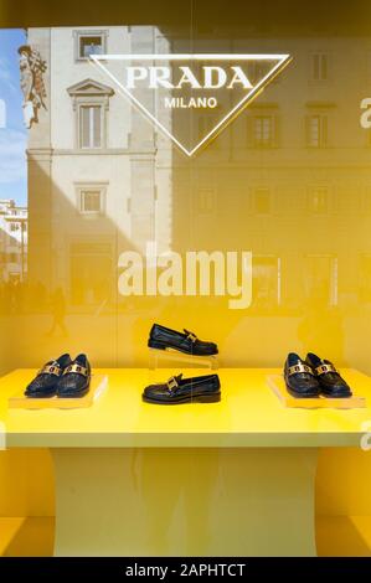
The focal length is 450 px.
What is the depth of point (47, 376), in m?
1.510
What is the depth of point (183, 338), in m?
1.807
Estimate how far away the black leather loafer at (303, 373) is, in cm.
153.4
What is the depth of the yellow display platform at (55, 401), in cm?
145.4
